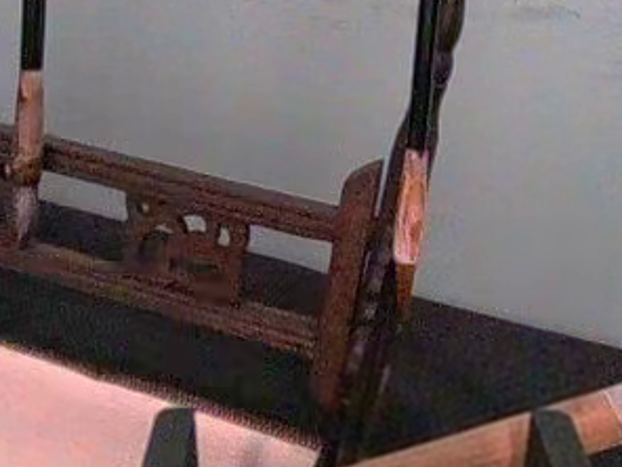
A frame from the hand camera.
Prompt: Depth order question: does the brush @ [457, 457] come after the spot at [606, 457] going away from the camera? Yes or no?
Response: No

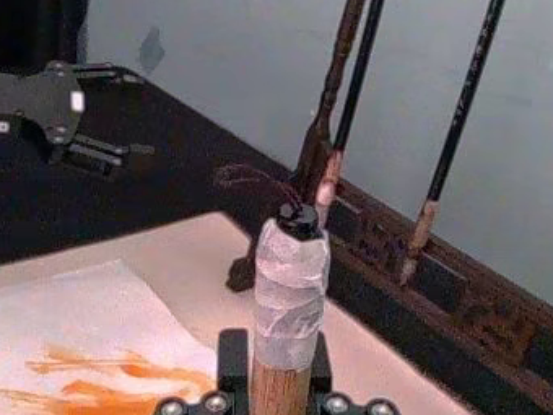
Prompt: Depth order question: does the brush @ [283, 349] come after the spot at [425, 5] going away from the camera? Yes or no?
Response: No

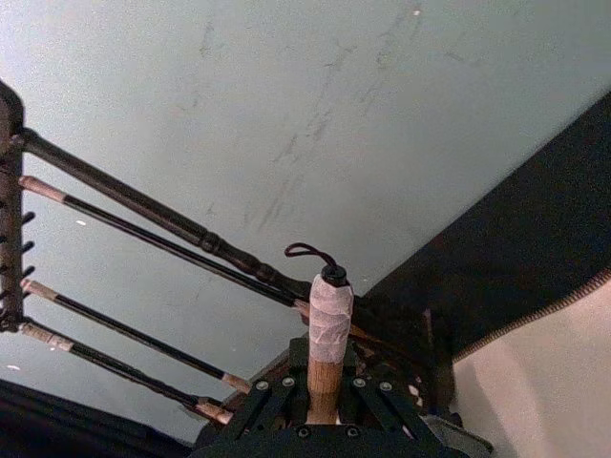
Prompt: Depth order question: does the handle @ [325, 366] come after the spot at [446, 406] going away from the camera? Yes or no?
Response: No

